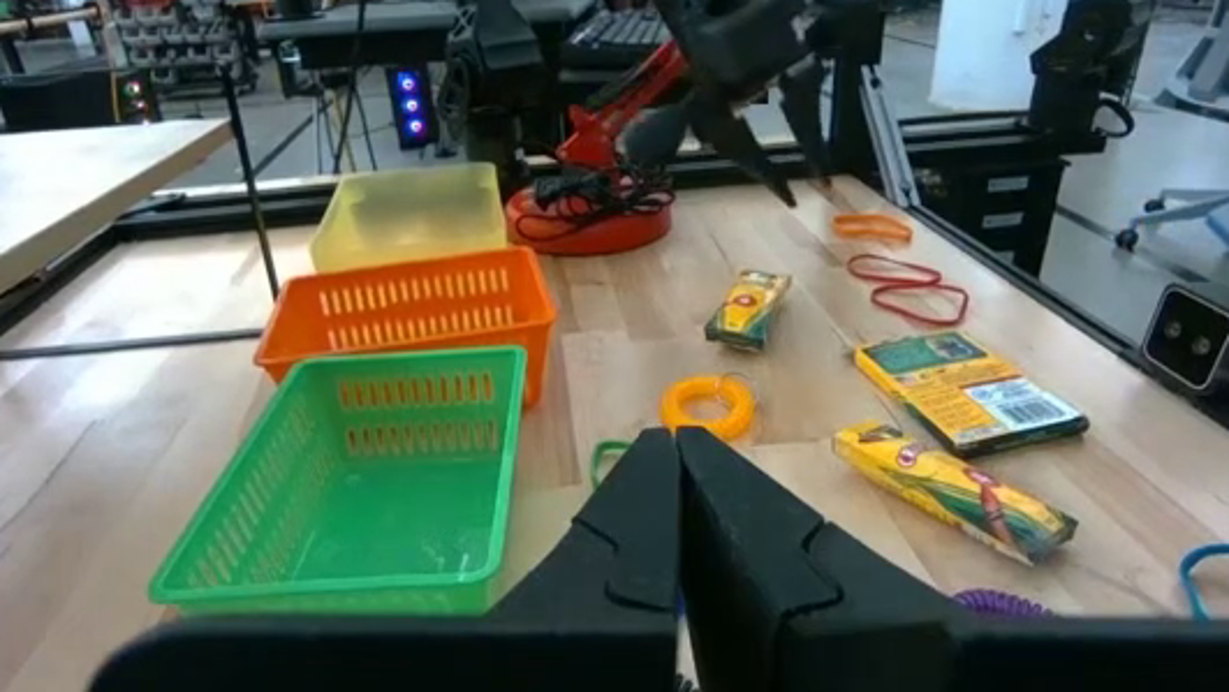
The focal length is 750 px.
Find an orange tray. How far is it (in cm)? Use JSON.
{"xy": [454, 302], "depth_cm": 47.8}
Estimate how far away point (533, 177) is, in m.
0.775
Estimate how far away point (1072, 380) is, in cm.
41.1
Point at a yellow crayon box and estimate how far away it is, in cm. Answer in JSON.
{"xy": [1001, 514], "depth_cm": 29.4}
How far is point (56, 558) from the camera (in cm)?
33.1
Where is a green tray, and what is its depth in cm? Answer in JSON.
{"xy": [352, 517], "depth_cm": 34.5}
